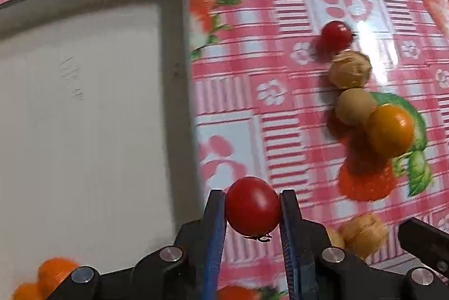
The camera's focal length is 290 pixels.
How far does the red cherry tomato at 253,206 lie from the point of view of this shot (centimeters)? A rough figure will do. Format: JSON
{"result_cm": 11}
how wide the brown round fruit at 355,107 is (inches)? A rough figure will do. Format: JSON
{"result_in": 1}
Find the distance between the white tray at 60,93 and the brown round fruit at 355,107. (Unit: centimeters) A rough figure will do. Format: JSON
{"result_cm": 21}
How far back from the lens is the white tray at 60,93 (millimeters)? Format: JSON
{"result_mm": 186}
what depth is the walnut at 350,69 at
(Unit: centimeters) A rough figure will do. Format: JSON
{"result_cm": 19}
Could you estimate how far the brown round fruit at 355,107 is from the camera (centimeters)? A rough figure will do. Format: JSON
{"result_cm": 18}
